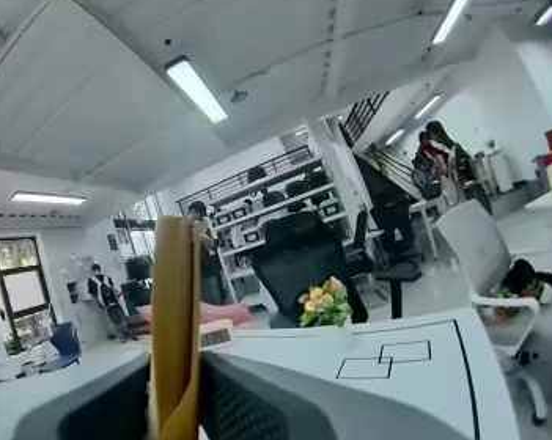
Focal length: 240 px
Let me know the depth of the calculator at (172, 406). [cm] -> 6.6 cm.
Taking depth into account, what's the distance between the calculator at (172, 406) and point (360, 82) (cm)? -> 470.4 cm.
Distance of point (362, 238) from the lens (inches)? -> 105.9 in.
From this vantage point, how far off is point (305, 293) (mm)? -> 1220 mm.
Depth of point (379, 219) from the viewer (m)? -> 3.221 m.
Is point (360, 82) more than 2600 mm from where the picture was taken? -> Yes.
